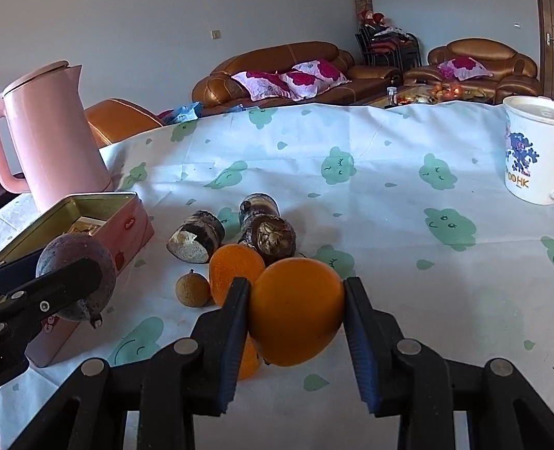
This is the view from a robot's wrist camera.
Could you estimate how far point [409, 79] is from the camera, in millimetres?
2933 millimetres

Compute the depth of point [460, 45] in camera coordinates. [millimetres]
2809 millimetres

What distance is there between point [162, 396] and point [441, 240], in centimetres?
24.1 centimetres

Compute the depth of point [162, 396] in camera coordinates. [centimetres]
5.9 centimetres

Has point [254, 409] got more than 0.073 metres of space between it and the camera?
Yep

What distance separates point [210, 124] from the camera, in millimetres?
471 millimetres

